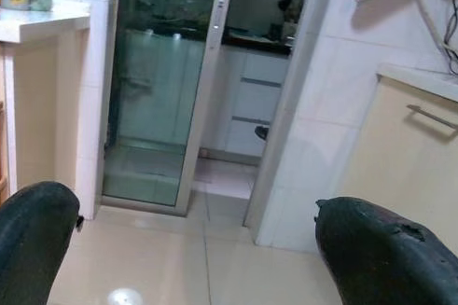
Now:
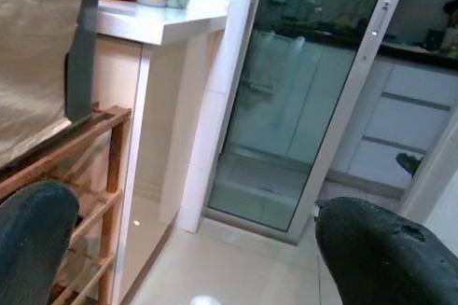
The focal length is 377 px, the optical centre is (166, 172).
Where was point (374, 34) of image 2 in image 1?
[216, 27]
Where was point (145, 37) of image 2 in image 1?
[5, 37]
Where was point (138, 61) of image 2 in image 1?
[2, 58]
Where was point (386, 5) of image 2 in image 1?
[221, 3]
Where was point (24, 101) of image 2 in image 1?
out of view
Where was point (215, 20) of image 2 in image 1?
[78, 20]
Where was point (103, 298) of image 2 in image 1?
hidden
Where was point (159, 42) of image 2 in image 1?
[17, 40]
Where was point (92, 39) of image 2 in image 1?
out of view
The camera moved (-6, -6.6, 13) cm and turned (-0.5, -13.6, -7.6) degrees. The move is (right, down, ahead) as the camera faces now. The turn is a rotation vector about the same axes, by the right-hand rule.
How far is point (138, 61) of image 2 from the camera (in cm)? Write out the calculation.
Match in image 1: (2, 58)
Lens distortion: small
With the camera's turn undone = (2, 58) rotated by (0.5, 13.6, 7.6) degrees = (115, 48)
Parallax in x = 115 − 138 = -23 px
Pixels from centre = 115 − 166 = -51 px
Depth = (focal length × move right − pixels from centre × move ahead) / parallax = (377 × (-6) − (-51) × 13) / (-23) = (-2262 − (-663)) / (-23) = -1599 / (-23) = 69.5 cm
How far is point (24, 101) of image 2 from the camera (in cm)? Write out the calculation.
Match in image 1: out of view, so can't triangulate
Depth by eye ≈ 43.2 cm
